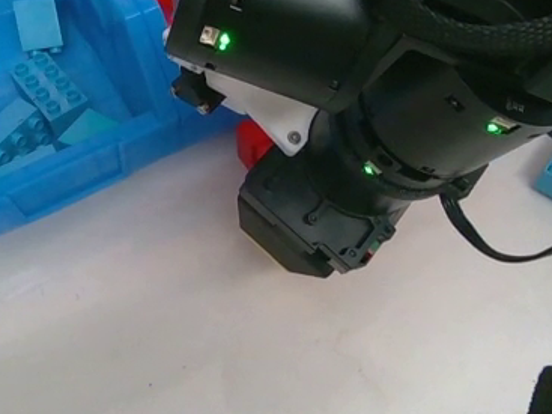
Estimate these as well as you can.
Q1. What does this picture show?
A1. A black robotic arm with small green lights reaches down to a pale surface, next to a blue plastic container holding light blue toy bricks, with something red partly hidden behind the arm.

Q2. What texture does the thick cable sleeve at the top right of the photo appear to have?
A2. It has a braided, woven-looking texture.

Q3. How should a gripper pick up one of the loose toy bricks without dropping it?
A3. It should grip the brick firmly on two opposite flat sides and lift it straight up.

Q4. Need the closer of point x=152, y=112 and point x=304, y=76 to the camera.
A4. Point x=304, y=76

